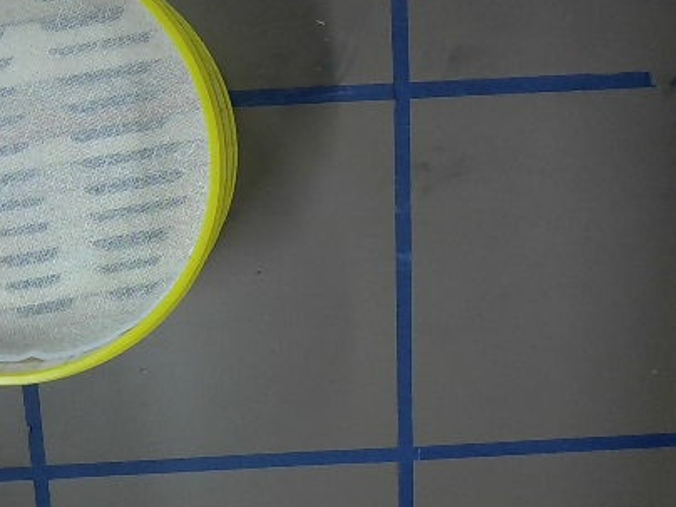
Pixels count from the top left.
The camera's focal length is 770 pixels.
Measured from the camera, the spot at (392, 81) is 46.9 centimeters away.
The spot at (655, 375) lies at roughly 51.9 centimeters from the camera.
Between the spot at (62, 256) and the spot at (382, 37), the lens is nearest to the spot at (62, 256).
Measured from the camera, the spot at (492, 467) is 52.7 centimeters away.
The camera is separated from the spot at (307, 203) by 48.1 centimeters.
The depth of the spot at (228, 265) is 48.7 centimeters.
A straight line from the spot at (392, 81) to the spot at (307, 203) would be 9.1 centimeters long.
